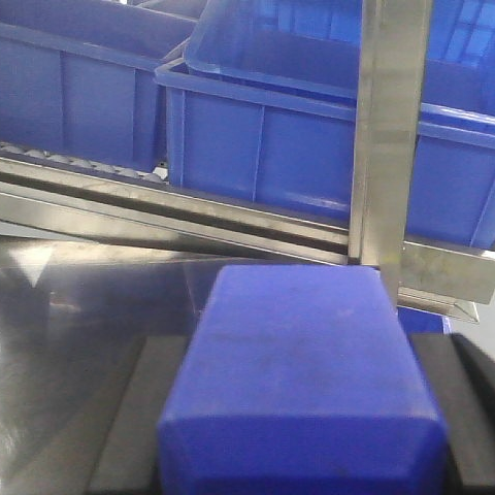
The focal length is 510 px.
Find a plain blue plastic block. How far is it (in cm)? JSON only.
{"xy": [301, 396], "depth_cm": 7.8}
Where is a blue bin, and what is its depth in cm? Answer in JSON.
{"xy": [61, 74], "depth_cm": 69.0}
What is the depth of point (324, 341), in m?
0.09
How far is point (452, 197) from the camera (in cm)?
63.4
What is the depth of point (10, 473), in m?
0.37
